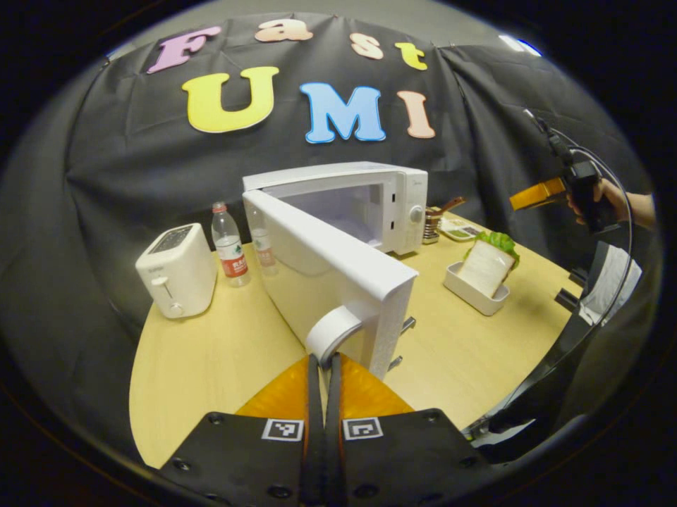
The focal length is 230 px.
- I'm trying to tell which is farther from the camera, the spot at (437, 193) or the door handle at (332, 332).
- The spot at (437, 193).
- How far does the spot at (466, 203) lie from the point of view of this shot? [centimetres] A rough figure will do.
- It's 112cm away.
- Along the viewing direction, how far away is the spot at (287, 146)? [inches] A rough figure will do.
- The depth is 28in.
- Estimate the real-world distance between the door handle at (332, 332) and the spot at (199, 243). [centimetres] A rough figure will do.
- I get 51cm.
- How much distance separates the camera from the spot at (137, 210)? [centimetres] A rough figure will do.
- It's about 52cm away.
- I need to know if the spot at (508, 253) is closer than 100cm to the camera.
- yes
